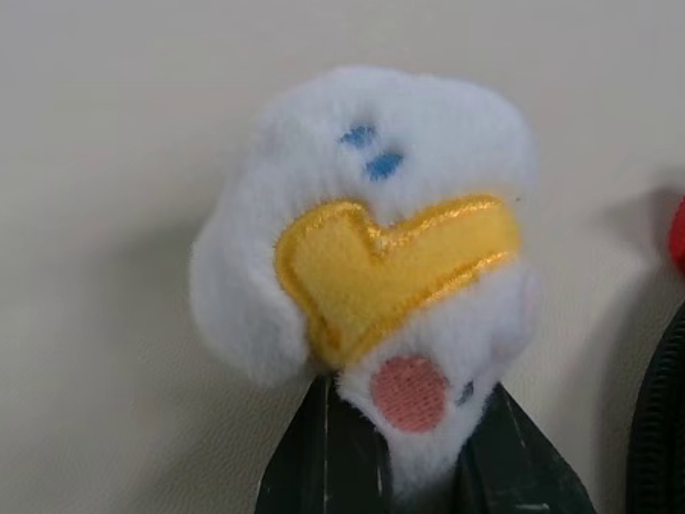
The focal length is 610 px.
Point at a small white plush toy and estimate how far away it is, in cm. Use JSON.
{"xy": [370, 224], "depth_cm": 7.2}
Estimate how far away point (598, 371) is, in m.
0.116
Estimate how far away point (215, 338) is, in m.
0.078
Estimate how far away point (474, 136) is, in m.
0.075
